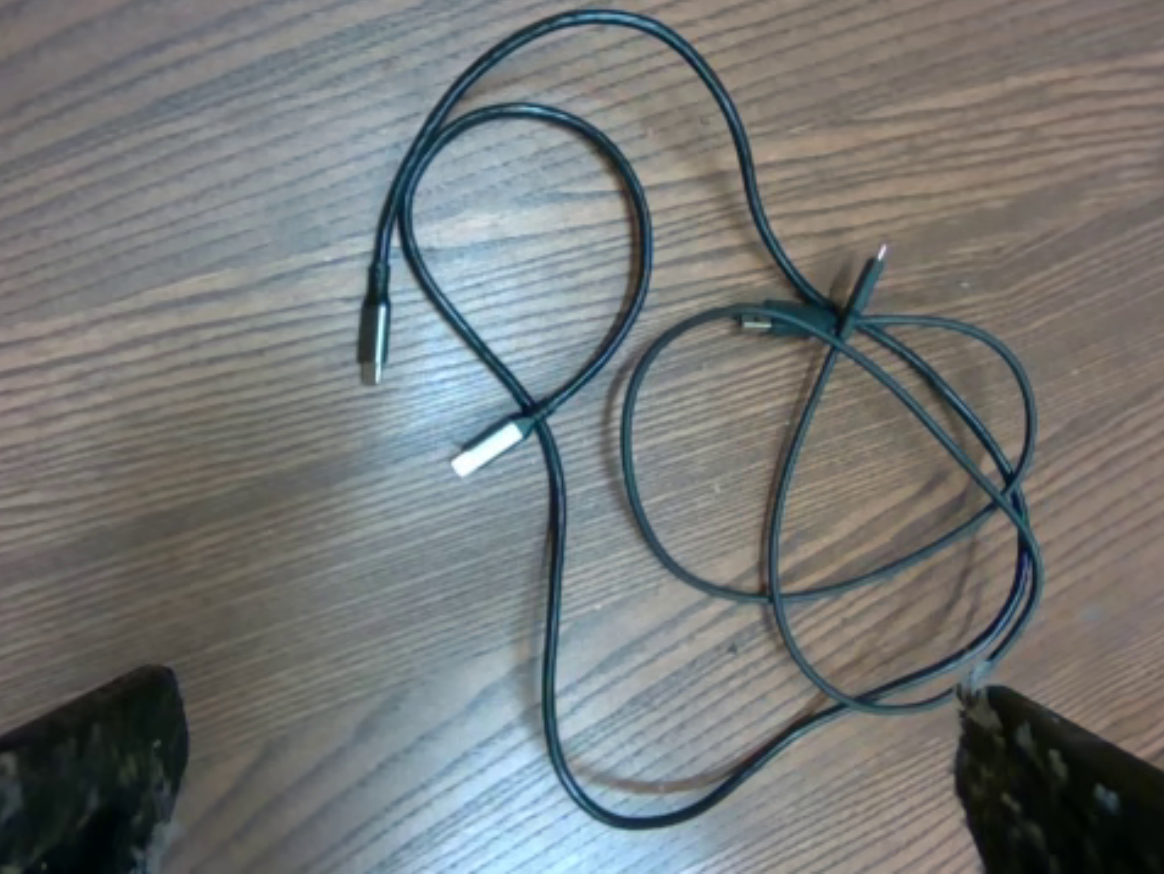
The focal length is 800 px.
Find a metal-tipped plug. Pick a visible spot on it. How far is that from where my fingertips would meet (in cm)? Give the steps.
Where the fingertips would meet: pixel (575, 716), depth: about 9.5 cm
Metal-tipped plug: pixel (508, 433), depth: about 29.8 cm
Forward = object depth - fingertip depth = 29.8 - 9.5 = 20.3 cm
Right of the fingertips: about -2.7 cm
Down from the fingertips: about -3.5 cm
Distance = sqrt(forward^2 + right^2 + down^2) = sqrt(20.3^2 + (-2.7)^2 + (-3.5)^2) = 20.8 cm
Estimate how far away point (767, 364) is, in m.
0.34
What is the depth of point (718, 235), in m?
0.33
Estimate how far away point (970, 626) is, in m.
0.37
